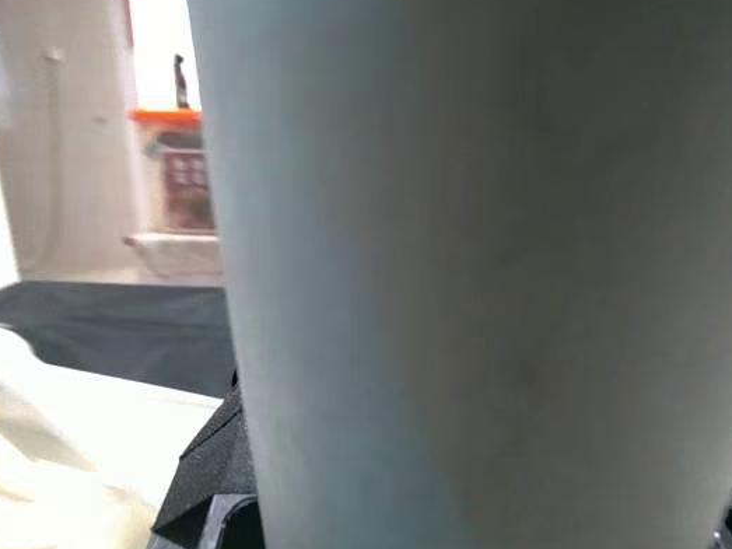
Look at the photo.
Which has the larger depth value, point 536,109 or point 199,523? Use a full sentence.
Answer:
Comparing point 536,109 with point 199,523, the object at greater depth is point 199,523.
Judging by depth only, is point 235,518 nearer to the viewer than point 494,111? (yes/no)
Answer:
no
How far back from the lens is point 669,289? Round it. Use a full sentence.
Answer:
From the lens, point 669,289 is about 5 cm away.
